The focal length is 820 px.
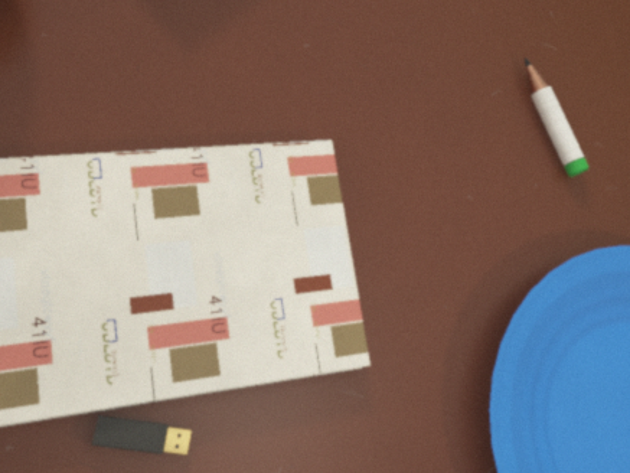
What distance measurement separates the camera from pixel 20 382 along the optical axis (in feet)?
1.335

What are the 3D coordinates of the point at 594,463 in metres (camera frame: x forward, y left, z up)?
(0.480, -0.166, -0.134)

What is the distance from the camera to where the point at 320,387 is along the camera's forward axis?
456 mm

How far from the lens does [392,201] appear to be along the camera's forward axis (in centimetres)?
49.5

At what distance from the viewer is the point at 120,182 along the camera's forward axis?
0.443 metres

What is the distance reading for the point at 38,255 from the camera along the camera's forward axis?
1.389 ft

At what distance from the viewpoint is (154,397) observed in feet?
1.378

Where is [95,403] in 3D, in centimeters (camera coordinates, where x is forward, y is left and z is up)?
(41.3, 10.6, -8.1)

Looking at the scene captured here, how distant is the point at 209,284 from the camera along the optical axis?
44.1 cm

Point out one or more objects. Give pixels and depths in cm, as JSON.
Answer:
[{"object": "marker", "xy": [555, 123], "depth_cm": 52.4}, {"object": "book", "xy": [157, 276], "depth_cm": 43.5}]

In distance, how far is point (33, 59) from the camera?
46.3 centimetres
